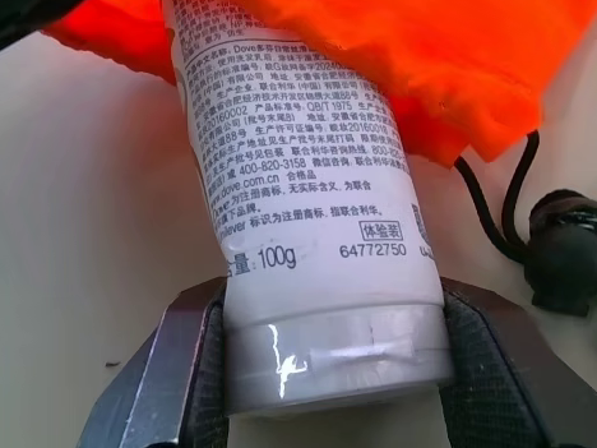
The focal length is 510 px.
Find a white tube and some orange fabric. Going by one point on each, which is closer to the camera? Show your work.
White tube: pixel (299, 202), depth ~ 8.0 cm
Orange fabric: pixel (413, 35), depth ~ 10.1 cm
Comparison: 8.0 < 10.1
Closer: white tube
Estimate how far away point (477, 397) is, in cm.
7.2
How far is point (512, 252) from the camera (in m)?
0.11
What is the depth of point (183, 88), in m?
0.10
